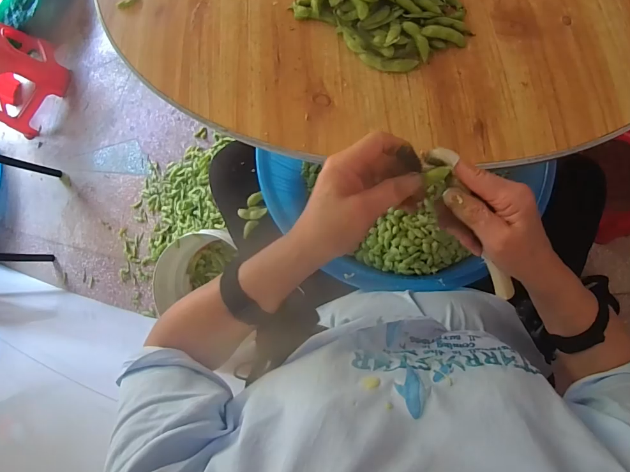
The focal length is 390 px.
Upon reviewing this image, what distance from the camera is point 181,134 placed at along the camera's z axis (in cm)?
126.5

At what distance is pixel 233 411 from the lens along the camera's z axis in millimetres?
300

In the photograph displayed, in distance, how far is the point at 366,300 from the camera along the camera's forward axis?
1.475 ft

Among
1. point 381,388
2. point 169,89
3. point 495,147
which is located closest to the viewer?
point 381,388

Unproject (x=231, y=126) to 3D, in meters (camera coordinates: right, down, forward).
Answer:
(-0.091, -0.115, 0.404)

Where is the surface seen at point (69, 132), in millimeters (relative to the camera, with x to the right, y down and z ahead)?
(-1056, -385, 1389)

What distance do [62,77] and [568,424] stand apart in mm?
1914

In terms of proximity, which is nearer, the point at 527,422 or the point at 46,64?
the point at 527,422

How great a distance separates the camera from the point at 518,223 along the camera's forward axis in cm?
27.9

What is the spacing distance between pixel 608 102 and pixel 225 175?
0.55 meters

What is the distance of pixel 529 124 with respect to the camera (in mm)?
339

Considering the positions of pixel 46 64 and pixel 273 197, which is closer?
pixel 273 197

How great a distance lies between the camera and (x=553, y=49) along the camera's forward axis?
32.8cm

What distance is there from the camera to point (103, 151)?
4.348 ft

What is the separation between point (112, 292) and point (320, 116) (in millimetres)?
1261

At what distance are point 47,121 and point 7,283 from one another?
775 millimetres

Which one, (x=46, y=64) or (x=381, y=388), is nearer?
(x=381, y=388)

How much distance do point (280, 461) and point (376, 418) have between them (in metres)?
0.07

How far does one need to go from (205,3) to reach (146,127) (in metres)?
0.98

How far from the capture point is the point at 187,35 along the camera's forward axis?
42.1cm

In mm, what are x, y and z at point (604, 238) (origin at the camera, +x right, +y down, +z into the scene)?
(756, 38, 834)

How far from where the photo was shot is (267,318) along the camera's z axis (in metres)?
0.70

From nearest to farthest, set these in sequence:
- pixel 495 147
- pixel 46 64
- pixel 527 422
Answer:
1. pixel 527 422
2. pixel 495 147
3. pixel 46 64
